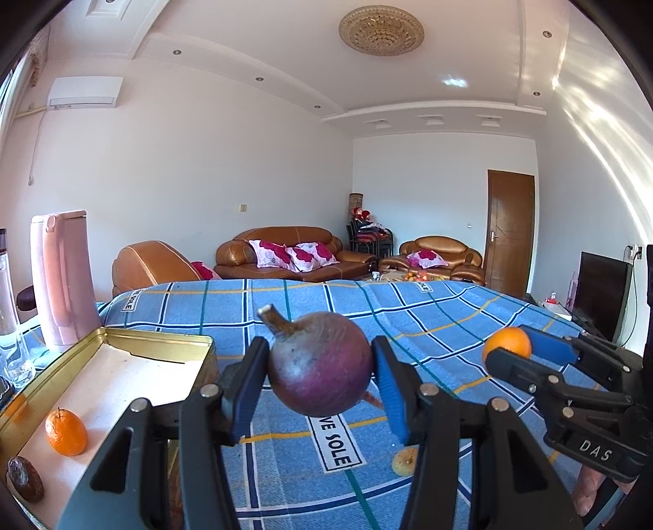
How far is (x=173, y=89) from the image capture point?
1.736 meters

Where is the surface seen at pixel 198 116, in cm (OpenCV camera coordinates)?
(-134.4, -180.8, 211.1)

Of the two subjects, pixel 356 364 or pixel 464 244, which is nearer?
pixel 356 364

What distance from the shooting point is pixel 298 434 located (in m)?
0.200

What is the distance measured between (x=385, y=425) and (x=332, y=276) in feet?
8.704

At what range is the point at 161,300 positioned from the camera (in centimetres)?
39.9

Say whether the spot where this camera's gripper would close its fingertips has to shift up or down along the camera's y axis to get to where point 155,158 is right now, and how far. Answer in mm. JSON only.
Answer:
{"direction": "up", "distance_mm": 1234}

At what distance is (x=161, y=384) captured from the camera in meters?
0.233

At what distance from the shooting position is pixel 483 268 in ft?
11.704

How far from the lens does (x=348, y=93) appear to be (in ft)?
9.334

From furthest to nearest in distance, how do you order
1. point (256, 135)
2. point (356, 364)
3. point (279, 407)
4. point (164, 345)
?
point (256, 135), point (164, 345), point (279, 407), point (356, 364)

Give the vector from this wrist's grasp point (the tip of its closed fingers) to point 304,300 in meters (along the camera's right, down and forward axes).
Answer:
(-0.027, 0.005, 0.329)

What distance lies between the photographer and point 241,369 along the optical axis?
3.48 inches

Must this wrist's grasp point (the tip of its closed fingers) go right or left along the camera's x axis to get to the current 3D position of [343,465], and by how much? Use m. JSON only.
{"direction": "right", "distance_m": 0.020}

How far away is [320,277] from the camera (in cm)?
271.5

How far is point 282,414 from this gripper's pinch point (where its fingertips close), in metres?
0.145

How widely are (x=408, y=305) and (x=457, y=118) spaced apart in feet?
13.235

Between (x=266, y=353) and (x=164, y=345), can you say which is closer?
(x=266, y=353)

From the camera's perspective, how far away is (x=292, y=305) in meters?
0.449

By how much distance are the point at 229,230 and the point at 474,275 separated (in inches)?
127.38

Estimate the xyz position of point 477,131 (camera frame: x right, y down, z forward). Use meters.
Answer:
(2.725, -2.536, 3.101)

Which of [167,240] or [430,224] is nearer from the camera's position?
[167,240]

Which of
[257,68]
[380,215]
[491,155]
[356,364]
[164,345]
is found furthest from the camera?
[380,215]

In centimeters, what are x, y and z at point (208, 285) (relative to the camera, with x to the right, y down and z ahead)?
(-21.6, 1.2, 45.4)

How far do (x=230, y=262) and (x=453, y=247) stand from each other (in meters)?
3.184

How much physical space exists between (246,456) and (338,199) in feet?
14.878

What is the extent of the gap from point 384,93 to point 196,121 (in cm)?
254.3
